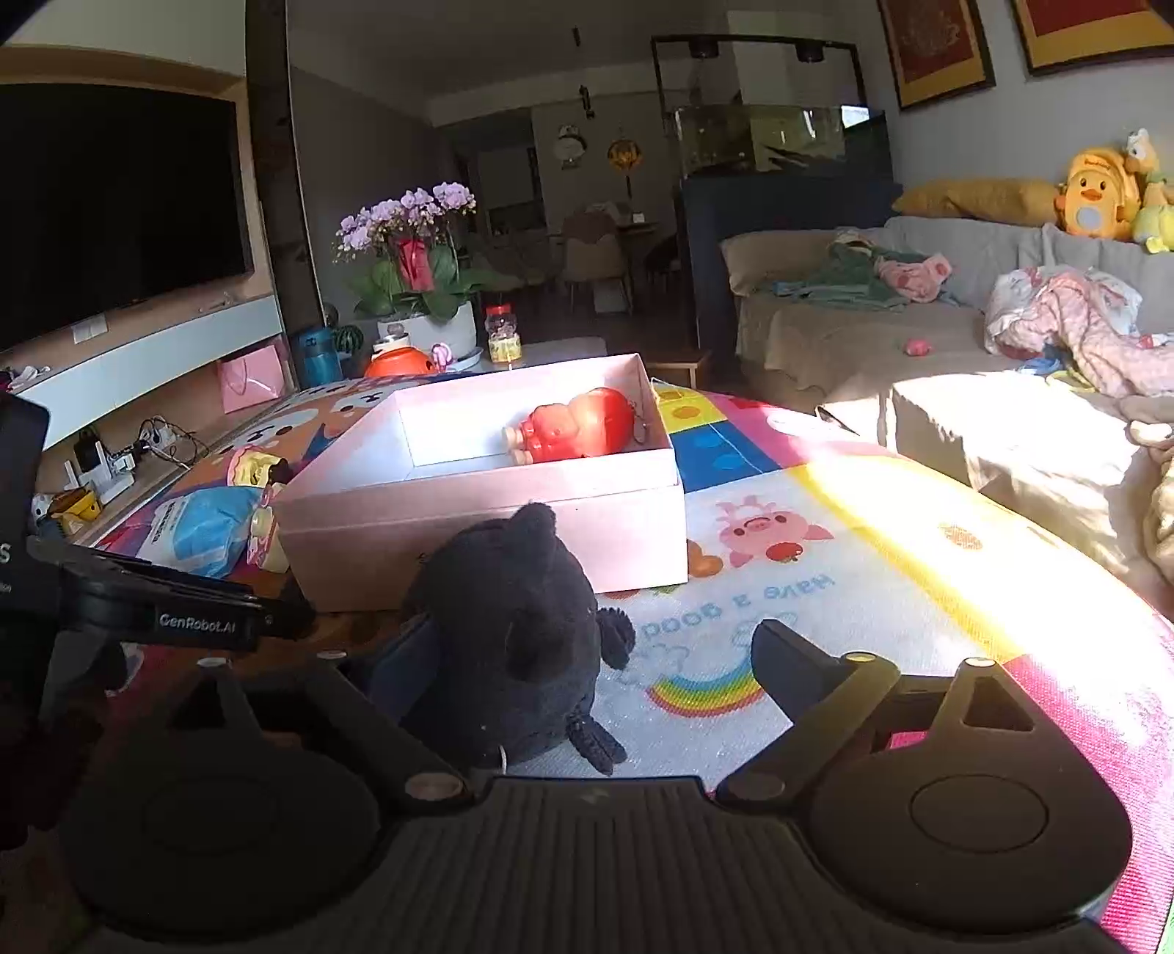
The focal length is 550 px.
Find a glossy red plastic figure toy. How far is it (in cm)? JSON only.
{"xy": [596, 425], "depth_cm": 36.5}
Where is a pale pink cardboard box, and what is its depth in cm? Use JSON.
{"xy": [340, 521], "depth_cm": 23.5}
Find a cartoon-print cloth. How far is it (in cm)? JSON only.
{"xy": [829, 534], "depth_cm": 25.9}
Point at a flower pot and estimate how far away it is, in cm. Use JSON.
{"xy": [454, 329], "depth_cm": 124.5}
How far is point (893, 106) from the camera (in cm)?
163.8
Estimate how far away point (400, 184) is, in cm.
382.4
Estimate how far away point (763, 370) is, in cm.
166.0
